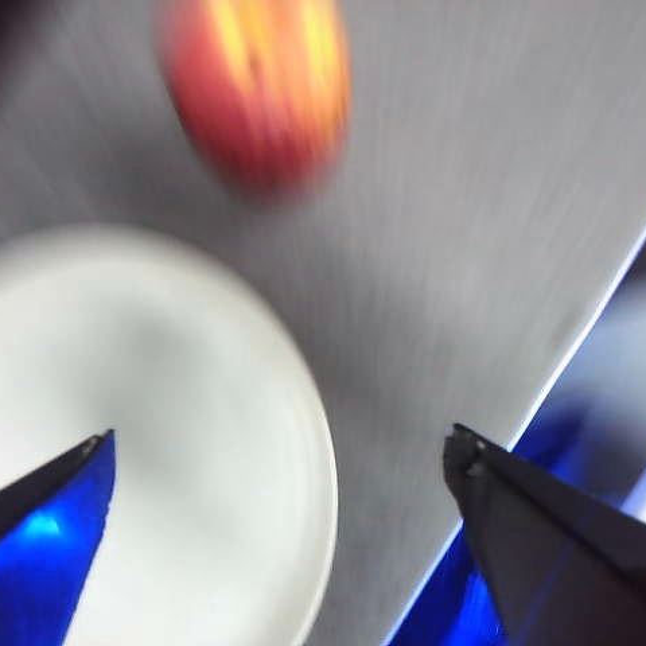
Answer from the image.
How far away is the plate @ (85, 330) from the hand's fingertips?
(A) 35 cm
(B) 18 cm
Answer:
B
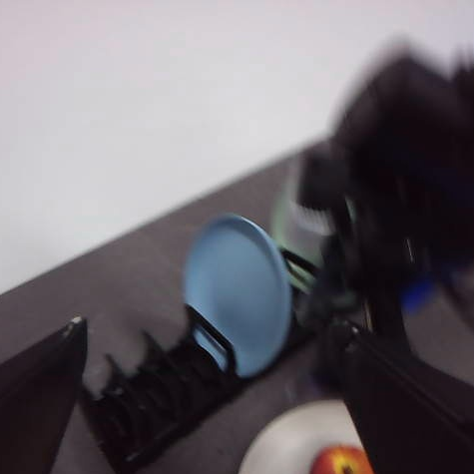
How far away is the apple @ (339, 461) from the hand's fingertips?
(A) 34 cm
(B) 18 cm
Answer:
A
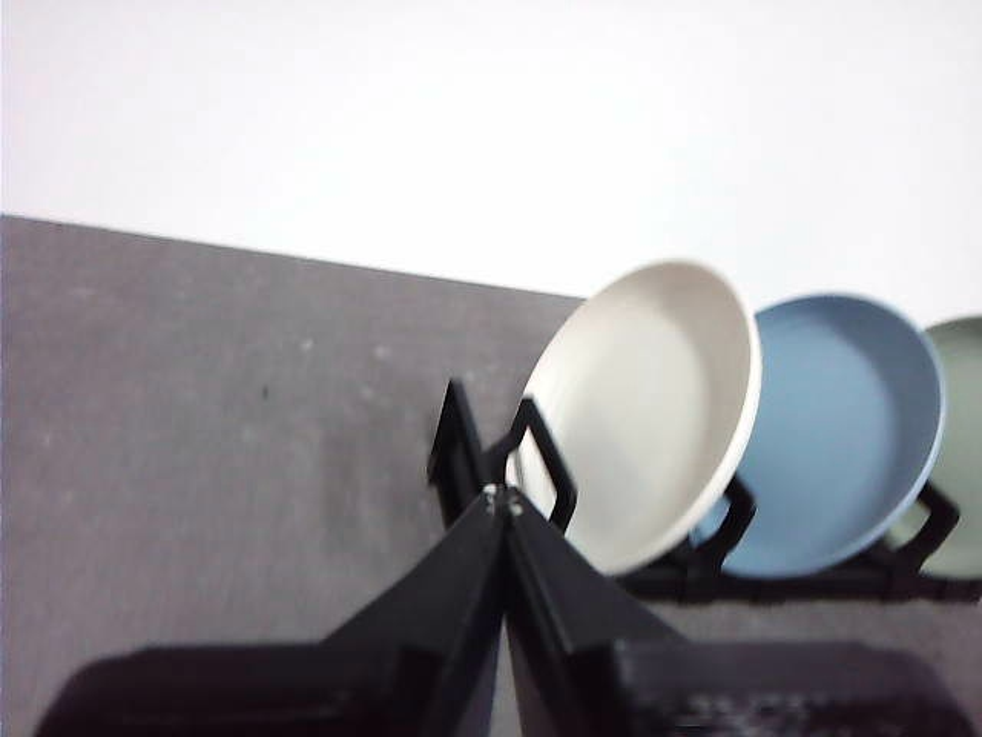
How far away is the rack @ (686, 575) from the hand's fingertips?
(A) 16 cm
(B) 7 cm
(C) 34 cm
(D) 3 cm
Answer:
C
